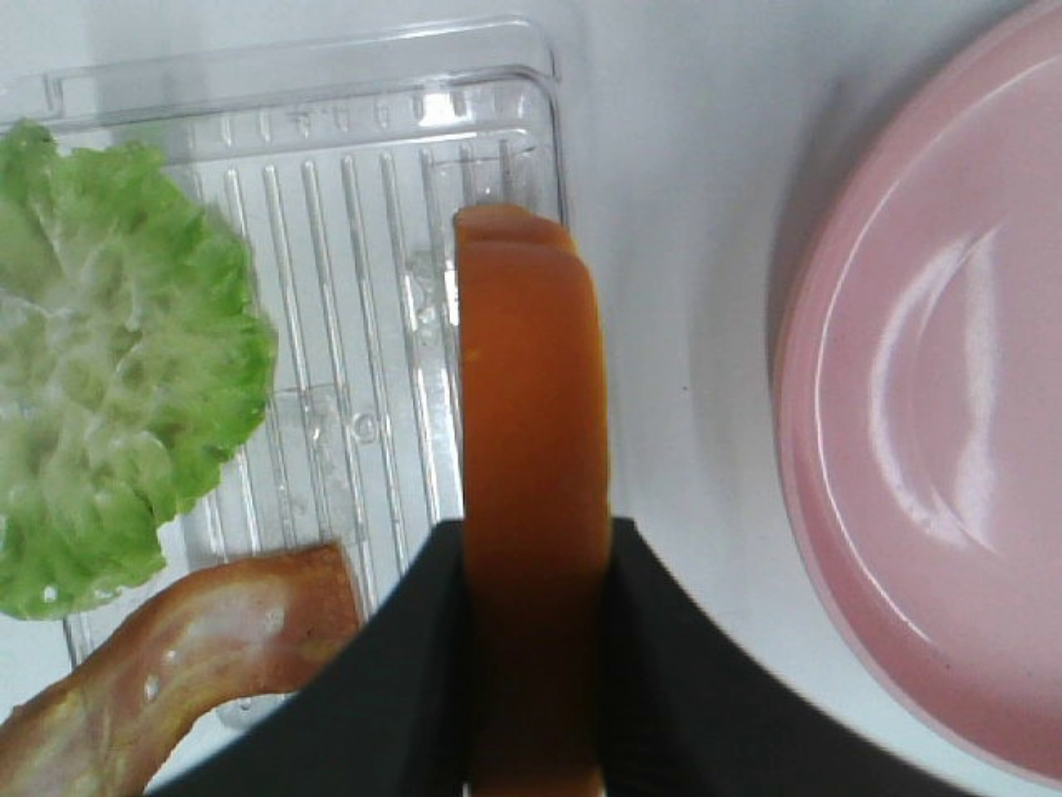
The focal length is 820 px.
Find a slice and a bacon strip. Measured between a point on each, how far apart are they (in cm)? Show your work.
Slice: at (533, 357), depth ≈ 9.7 cm
Bacon strip: at (241, 630), depth ≈ 24.8 cm
Gap across the image ≈ 11.9 cm
Depth gap = 24.8 − 9.7 = 15.1 cm
Total distance = √(gap across the image² + depth gap²) = √(11.9² + 15.1²) = 19.2 cm
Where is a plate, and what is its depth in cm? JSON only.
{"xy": [920, 374], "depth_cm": 22.3}
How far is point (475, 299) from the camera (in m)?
0.10
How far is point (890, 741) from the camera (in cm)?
24.8
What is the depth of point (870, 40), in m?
0.22
